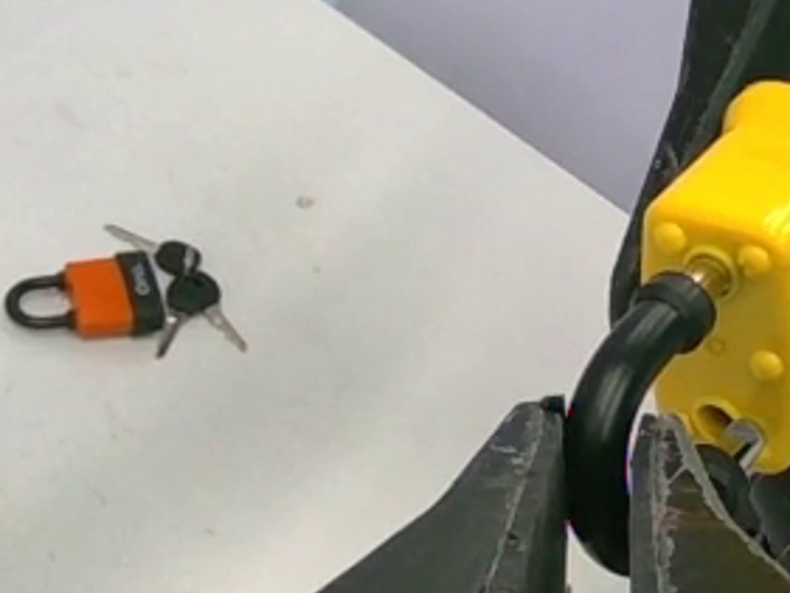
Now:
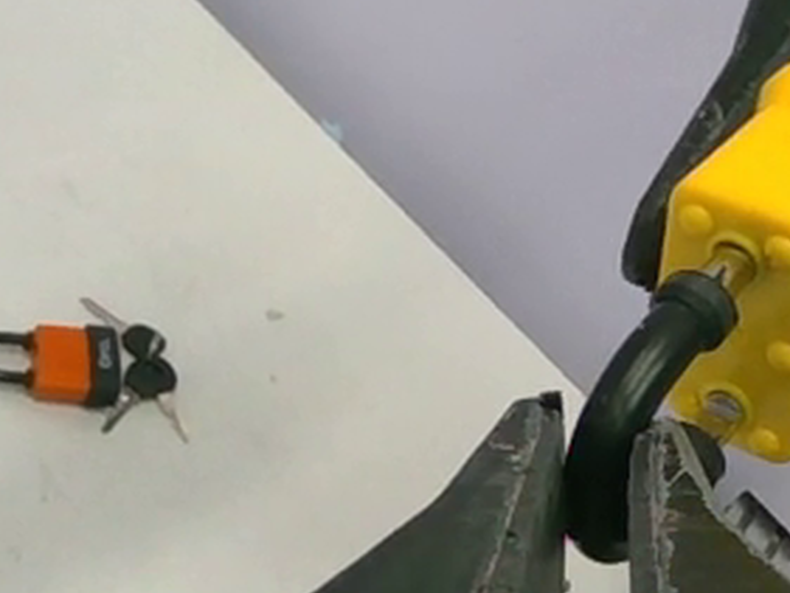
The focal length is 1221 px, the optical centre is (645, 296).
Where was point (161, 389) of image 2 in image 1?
[207, 302]
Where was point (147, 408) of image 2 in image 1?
[197, 325]
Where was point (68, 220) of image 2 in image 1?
[74, 147]
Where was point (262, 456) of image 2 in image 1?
[323, 350]
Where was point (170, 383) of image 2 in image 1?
[214, 295]
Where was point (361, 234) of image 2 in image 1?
[376, 99]
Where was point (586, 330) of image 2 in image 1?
[627, 153]
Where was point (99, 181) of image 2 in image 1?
[96, 98]
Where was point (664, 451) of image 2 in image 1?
on the gripper
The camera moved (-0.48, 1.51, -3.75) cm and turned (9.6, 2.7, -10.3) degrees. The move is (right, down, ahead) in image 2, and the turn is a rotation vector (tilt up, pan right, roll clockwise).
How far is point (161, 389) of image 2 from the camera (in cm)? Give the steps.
Same point in image 1: (207, 302)
Lens distortion: small
Corrected for the turn = (207, 302) rotated by (-9.6, -2.7, 10.3) degrees = (124, 423)
Disparity in x = 124 - 161 = -37 px
Pixels from centre = 124 - 645 = -521 px
Depth = (focal length · move right - pixels from centre · move ahead) / disparity = (1221 · (-0.48) - (-521) · (-3.75)) / (-37) = (-586.08 - 1953.75) / (-37) = -2539.83 / (-37) = 68.6 cm
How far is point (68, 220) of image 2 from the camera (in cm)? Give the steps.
Same point in image 1: (74, 147)
Lens distortion: small
Corrected for the turn = (74, 147) rotated by (-9.6, -2.7, 10.3) degrees = (29, 244)
Disparity in x = 29 - 68 = -39 px
Pixels from centre = 29 - 645 = -616 px
Depth = (focal length · move right - pixels from centre · move ahead) / disparity = (1221 · (-0.48) - (-616) · (-3.75)) / (-39) = (-586.08 - 2310) / (-39) = -2896.08 / (-39) = 74.3 cm
